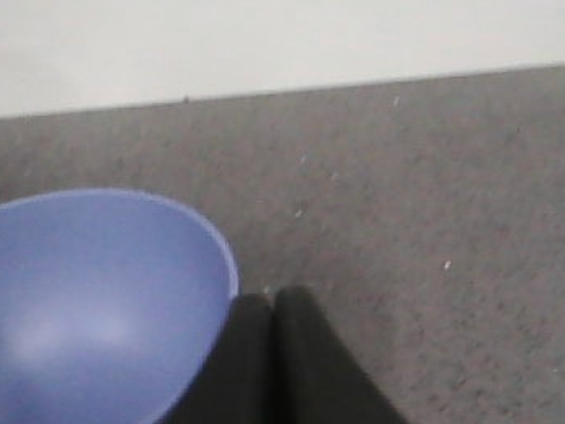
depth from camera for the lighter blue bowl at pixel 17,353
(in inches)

13.7 inches

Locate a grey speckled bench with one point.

482,232

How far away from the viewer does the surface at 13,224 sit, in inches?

13.5 inches

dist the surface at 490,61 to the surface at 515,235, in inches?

7.5 inches

